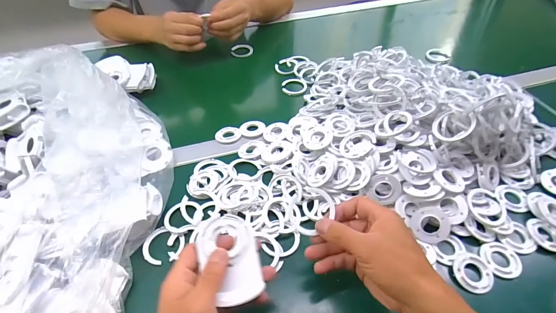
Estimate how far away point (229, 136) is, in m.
0.52
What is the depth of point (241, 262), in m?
0.30
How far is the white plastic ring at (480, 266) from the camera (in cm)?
36.0
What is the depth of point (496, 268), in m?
0.37
